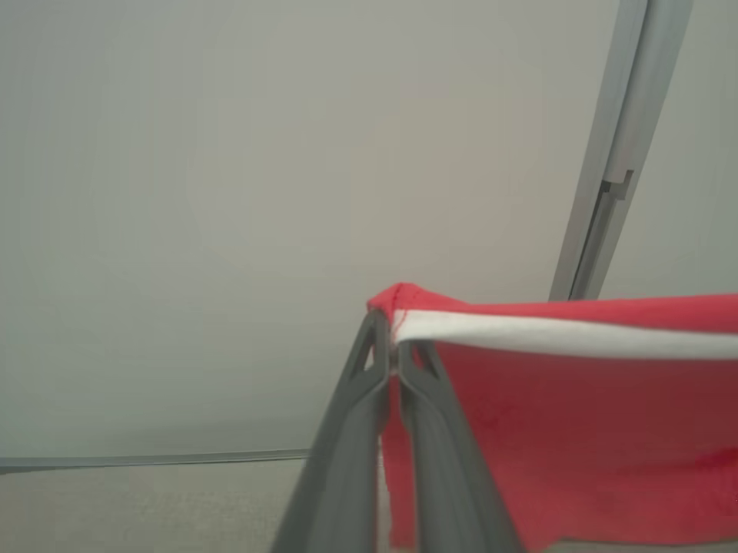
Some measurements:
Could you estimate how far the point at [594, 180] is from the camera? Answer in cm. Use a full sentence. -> The image puts the point at [594, 180] at a depth of 39.8 cm.
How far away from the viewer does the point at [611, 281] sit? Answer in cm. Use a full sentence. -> The range from the camera to the point at [611, 281] is 45.3 cm.
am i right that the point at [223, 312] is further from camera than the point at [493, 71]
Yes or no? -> Yes
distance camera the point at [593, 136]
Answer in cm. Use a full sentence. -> The point at [593, 136] has a depth from the camera of 37.6 cm.
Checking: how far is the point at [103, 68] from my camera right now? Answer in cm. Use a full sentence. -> The camera sees the point at [103, 68] at a depth of 33.2 cm.
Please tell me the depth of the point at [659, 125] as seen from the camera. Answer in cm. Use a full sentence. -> The distance between the lens and the point at [659, 125] is 37.2 cm.
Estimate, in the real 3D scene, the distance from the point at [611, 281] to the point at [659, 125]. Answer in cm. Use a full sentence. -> The point at [659, 125] lies at a distance from the point at [611, 281] of about 18.4 cm.
